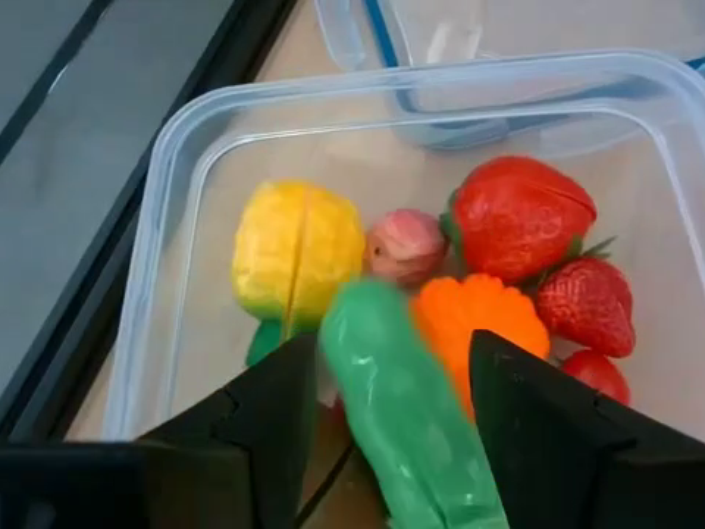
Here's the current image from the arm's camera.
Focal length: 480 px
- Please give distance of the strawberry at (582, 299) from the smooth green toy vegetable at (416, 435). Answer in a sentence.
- The actual distance between the strawberry at (582, 299) and the smooth green toy vegetable at (416, 435) is close to 0.072 metres.
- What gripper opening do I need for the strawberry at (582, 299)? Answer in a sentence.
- The strawberry at (582, 299) has a width of 0.028 metres.
